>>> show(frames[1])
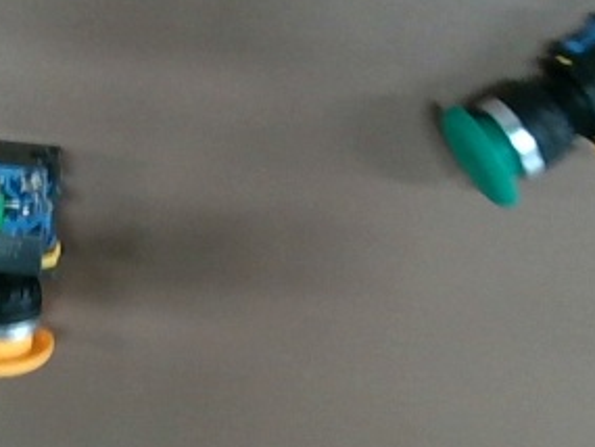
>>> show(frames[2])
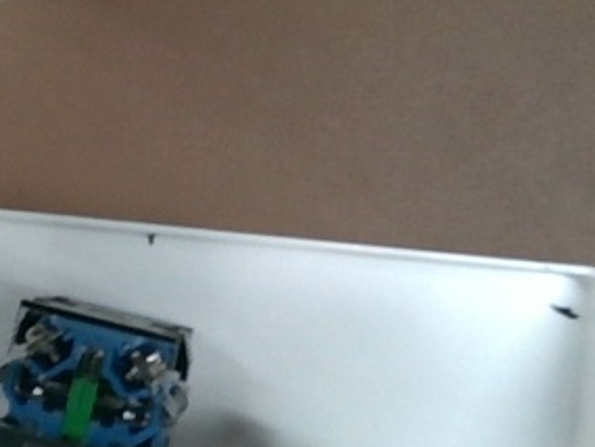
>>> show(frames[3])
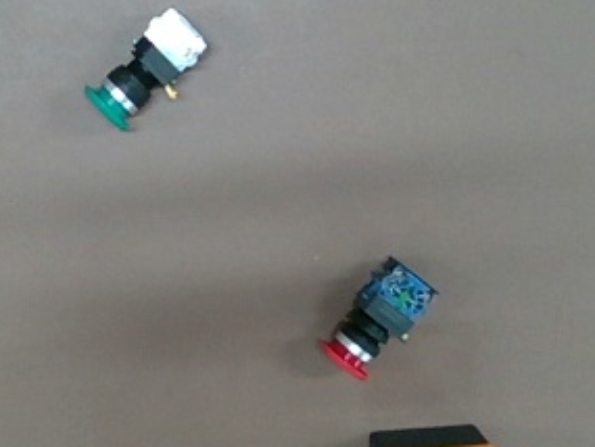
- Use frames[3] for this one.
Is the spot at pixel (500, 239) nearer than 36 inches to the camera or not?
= Yes
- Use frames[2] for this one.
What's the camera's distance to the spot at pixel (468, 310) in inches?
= 7.3
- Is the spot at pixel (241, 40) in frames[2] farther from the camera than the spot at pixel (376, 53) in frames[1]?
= Yes
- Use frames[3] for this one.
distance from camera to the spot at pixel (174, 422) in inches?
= 22.2
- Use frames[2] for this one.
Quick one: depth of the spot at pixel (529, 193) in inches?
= 15.6
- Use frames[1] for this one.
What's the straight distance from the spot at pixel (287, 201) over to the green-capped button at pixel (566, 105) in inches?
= 3.8
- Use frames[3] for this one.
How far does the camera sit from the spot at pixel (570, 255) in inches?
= 22.7
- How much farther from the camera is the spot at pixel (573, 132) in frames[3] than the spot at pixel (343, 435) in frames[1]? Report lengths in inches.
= 8.6
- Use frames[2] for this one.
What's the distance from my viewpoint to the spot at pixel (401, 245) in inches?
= 15.6
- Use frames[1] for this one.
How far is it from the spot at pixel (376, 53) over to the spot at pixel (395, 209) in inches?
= 2.3
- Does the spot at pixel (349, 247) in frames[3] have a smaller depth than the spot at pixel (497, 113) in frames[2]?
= No
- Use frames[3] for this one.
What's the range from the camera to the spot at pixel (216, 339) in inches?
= 21.9
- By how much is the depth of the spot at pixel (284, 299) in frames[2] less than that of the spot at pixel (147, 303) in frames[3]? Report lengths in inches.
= 14.2
